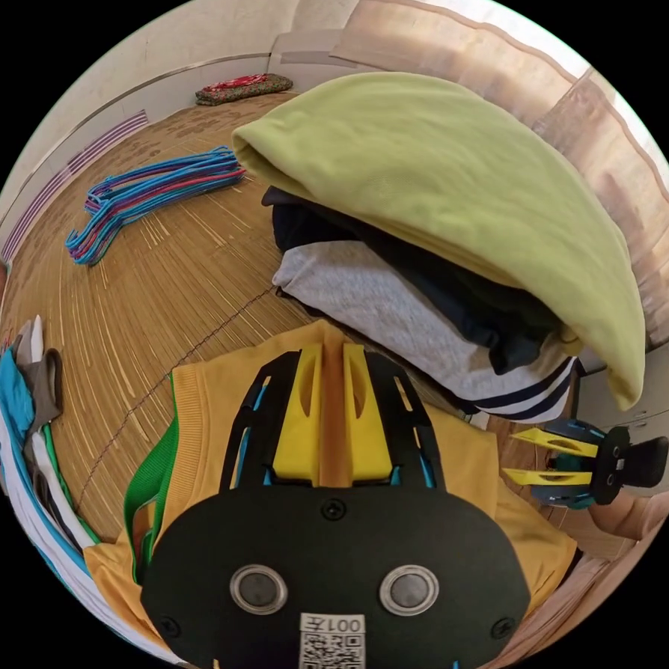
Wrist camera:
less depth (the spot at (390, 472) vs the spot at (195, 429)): the spot at (390, 472)
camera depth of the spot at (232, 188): 29.3 centimeters
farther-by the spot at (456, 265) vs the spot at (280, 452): 3.9 centimeters
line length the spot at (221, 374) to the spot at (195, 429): 5.1 centimeters
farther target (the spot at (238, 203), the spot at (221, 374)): the spot at (238, 203)
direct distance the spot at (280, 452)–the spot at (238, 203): 35.4 centimeters
